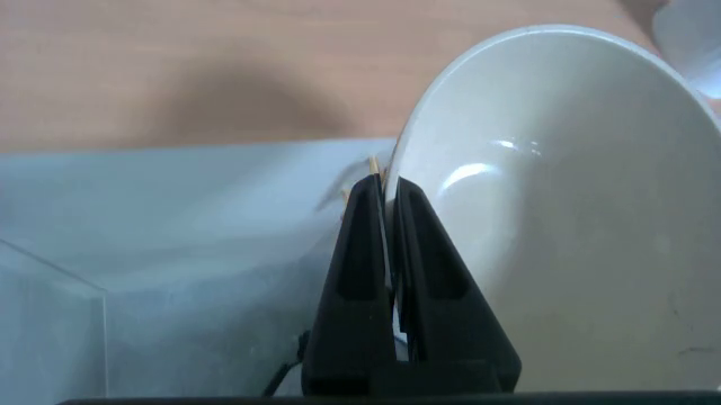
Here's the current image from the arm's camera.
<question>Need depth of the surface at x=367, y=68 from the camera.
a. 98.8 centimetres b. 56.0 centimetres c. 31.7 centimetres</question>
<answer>c</answer>
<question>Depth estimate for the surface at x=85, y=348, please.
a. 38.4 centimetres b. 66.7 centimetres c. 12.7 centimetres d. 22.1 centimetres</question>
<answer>b</answer>
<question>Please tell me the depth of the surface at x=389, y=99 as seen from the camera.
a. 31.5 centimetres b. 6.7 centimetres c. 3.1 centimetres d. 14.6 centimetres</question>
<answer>a</answer>
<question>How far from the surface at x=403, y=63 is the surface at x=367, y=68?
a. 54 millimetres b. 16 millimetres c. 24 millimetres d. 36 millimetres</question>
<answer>d</answer>
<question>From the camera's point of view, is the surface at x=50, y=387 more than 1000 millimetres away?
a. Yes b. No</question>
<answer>b</answer>
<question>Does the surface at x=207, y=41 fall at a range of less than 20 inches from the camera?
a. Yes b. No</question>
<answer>a</answer>
